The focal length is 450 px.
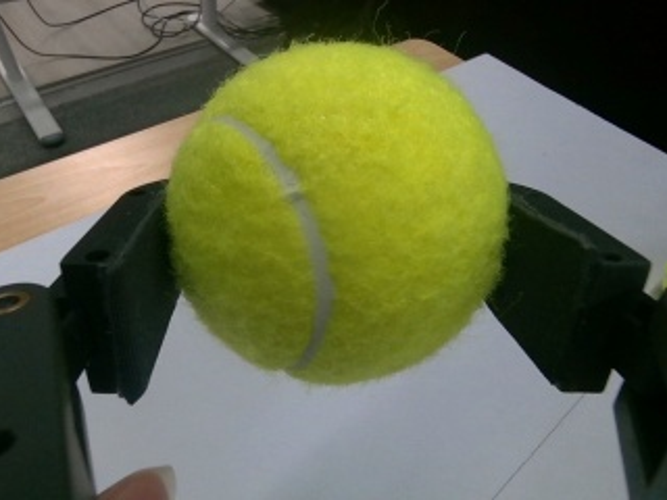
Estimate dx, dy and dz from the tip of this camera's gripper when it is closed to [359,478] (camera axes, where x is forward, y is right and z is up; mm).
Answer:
(125, 16, -122)

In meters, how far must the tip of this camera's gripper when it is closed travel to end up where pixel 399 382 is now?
0.187

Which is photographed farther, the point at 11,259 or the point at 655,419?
the point at 11,259

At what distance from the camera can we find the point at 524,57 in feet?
3.975

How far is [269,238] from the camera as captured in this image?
0.256ft

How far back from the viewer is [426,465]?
243mm

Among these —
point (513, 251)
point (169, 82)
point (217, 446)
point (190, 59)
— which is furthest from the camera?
point (190, 59)

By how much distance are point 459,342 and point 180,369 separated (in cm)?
17.3

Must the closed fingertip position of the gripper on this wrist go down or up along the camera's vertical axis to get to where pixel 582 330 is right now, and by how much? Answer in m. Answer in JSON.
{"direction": "down", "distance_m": 0.019}

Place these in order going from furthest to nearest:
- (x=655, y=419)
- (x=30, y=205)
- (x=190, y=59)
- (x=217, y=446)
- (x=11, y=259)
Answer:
(x=190, y=59), (x=30, y=205), (x=11, y=259), (x=217, y=446), (x=655, y=419)

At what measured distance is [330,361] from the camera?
0.088 metres

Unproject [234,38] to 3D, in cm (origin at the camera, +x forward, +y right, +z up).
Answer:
(186.2, -41.7, 88.6)

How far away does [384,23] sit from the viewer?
151.7 cm

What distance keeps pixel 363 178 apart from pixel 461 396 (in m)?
0.230

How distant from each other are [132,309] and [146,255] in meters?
0.012

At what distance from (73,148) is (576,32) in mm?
1372

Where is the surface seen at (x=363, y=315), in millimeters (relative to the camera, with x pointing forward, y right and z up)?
(82, 5, -12)

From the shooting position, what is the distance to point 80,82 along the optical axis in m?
1.545

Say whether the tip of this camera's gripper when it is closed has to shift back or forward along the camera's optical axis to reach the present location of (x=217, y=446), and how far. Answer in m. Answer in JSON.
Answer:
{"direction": "forward", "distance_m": 0.122}

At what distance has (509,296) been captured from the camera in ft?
0.333

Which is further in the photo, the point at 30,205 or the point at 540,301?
the point at 30,205

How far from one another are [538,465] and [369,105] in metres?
0.249

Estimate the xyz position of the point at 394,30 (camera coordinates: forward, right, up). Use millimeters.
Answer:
(1507, 200, 726)

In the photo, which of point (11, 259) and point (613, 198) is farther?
point (613, 198)

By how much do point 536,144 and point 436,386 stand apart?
0.293 metres

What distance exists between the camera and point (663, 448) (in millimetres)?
70

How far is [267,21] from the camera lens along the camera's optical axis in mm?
1999
